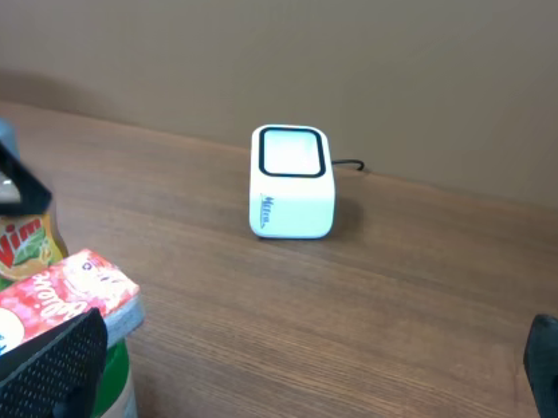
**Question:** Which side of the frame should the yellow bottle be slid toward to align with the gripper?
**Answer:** right

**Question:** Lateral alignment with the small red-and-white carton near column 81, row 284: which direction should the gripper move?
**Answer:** left

